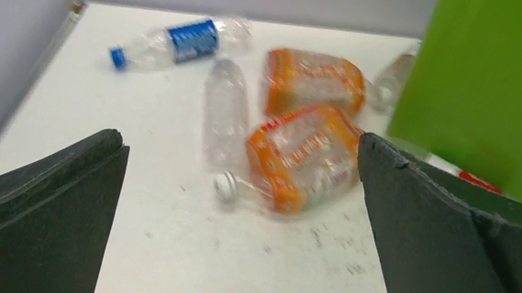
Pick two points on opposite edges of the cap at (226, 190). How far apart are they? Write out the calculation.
Real size ≈ 3.4 cm
Edges: (222, 173), (229, 201)
Apparent size = sqrt((229 - 222)^2 + (201 - 173)^2) = 29 px
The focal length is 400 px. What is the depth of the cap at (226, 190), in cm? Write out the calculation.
Distance from the camera = focal length * real size / apparent size = 400 * 3.4 / 29 = 46.9 cm
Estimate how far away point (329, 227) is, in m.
0.479
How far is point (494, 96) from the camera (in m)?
0.424
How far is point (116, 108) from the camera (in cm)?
58.7
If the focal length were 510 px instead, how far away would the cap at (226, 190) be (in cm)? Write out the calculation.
Distance from the camera = focal length * real size / apparent size = 510 * 3.4 / 29 = 59.8 cm
